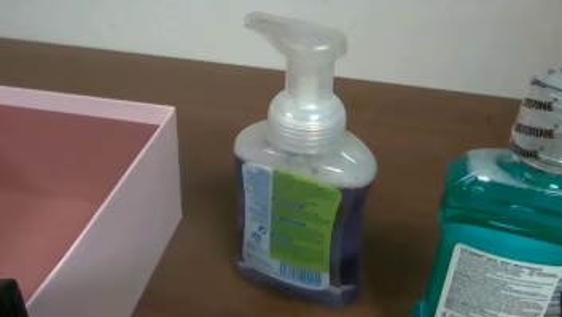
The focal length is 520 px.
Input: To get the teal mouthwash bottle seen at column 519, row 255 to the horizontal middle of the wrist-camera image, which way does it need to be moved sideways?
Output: Left
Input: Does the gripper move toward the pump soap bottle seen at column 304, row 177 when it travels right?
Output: Yep
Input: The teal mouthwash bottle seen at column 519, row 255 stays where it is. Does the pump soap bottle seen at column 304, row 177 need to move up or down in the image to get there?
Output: Down
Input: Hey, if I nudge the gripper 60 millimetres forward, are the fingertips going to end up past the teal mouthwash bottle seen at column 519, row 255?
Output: Nope
